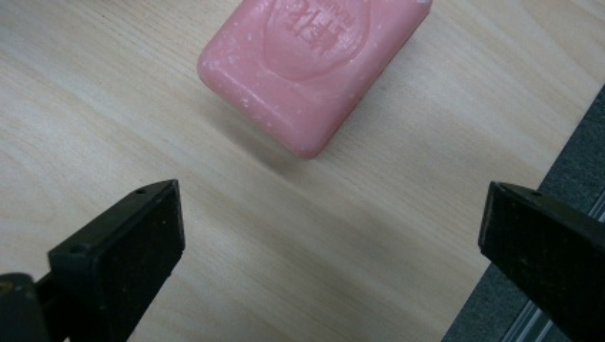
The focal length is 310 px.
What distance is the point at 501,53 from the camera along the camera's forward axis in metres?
0.13

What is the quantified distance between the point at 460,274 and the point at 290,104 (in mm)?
104

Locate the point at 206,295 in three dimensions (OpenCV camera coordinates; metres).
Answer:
(-0.041, 0.054, 0.132)

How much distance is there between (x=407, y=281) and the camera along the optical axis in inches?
5.29

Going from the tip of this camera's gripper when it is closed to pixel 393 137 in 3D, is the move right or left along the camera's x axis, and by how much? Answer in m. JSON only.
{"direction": "right", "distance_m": 0.030}

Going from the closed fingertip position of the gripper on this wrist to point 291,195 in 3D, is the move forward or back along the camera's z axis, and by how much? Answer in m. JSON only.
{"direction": "forward", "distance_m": 0.020}

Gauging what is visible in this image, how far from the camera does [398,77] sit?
133 mm

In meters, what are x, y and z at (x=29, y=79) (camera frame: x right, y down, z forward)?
(-0.113, -0.038, 0.128)

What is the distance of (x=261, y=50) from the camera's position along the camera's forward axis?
10.2 centimetres

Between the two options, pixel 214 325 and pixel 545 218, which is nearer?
pixel 545 218

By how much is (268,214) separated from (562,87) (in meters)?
0.14

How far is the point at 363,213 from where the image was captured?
13.3cm

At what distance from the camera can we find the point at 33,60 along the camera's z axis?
5.03 inches

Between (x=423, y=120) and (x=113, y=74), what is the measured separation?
0.13 m

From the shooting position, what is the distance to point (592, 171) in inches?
33.13

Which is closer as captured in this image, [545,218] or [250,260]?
[545,218]

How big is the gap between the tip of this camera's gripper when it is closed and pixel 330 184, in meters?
0.02

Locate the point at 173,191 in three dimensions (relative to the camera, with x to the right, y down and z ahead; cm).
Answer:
(-3.5, 0.6, 8.4)

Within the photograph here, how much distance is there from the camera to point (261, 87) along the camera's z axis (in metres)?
0.10

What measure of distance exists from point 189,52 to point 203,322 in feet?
0.38

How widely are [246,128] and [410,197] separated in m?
0.08

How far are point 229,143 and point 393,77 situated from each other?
0.07 m

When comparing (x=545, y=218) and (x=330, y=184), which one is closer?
(x=545, y=218)

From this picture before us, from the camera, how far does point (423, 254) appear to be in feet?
0.44

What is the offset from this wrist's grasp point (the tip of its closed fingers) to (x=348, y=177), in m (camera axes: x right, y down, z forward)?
(0.011, -0.004, 0.020)
